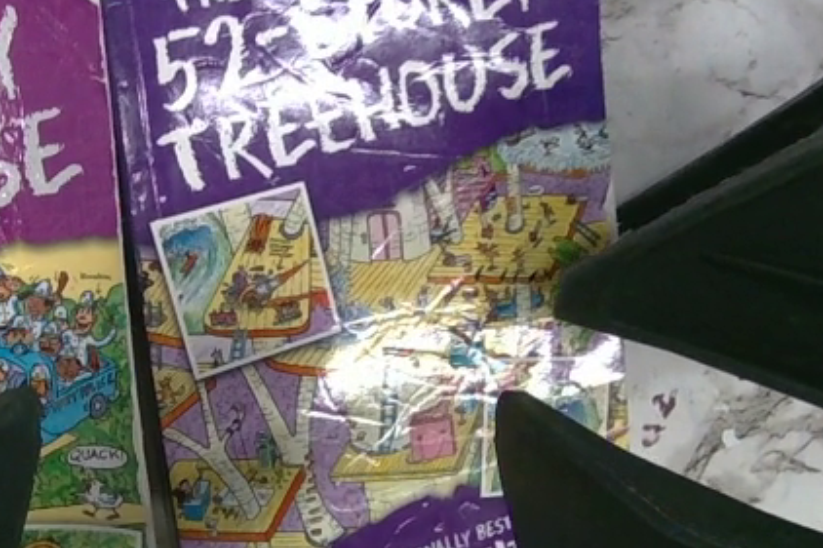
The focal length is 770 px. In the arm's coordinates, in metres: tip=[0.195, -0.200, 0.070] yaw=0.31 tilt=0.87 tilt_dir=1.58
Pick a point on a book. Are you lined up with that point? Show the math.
Book: pixel (361, 112)
Spot straight below the gripper: (221, 382)
Gap right in the picture ~ 0.035 m
Gap up in the picture ~ 0.066 m
Picture right, in the arm's axes = (cos(yaw), sin(yaw)) = (cos(0.31), sin(0.31)) = (0.952, 0.305)
Picture up, in the arm's axes = (-sin(yaw), cos(yaw)) = (-0.305, 0.952)
Move = gap right * picture right + gap up * picture up = 0.035 * (0.952, 0.305) + 0.066 * (-0.305, 0.952) = (0.013, 0.074) m
Goal = tip + move = (0.195, -0.200) + (0.013, 0.074) = (0.208, -0.126) m
Distance to move = sqrt(0.013**2 + 0.074**2) = 0.075 m
Lined up (within 0.02 m)? 0.075 >= 0.02, so no
